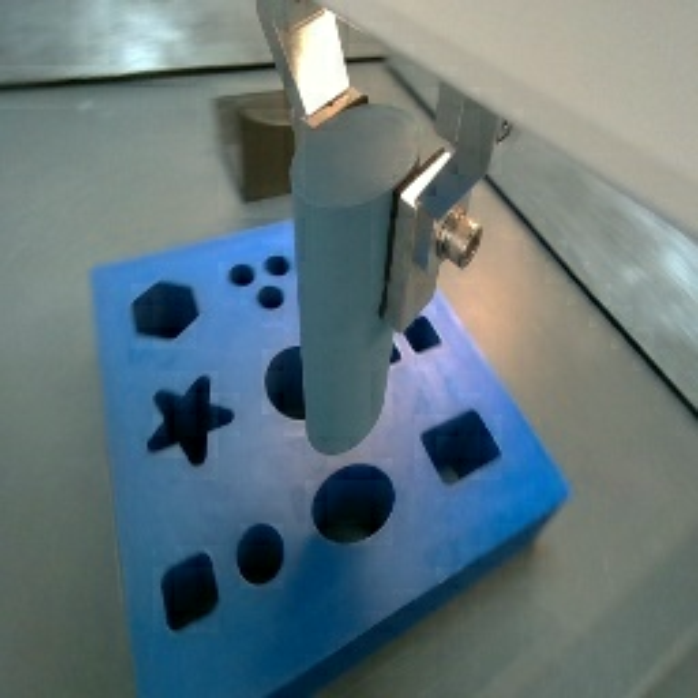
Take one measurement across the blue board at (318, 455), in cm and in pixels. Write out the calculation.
Physical size ≈ 23.7 cm
Endpoints: (114, 478), (531, 433)
Size in pixels = √((531 - 114)² + (478 - 433)²) = 419 px
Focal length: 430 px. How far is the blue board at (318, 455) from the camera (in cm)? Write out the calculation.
Distance from the camera = focal length × physical size / size in pixels = 430 × 23.7 / 419 = 24.3 cm
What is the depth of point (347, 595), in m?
0.200
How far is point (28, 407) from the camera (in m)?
0.286
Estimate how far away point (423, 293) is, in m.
0.133
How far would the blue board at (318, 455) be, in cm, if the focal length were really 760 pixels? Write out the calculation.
Distance from the camera = focal length × physical size / size in pixels = 760 × 23.7 / 419 = 43.0 cm
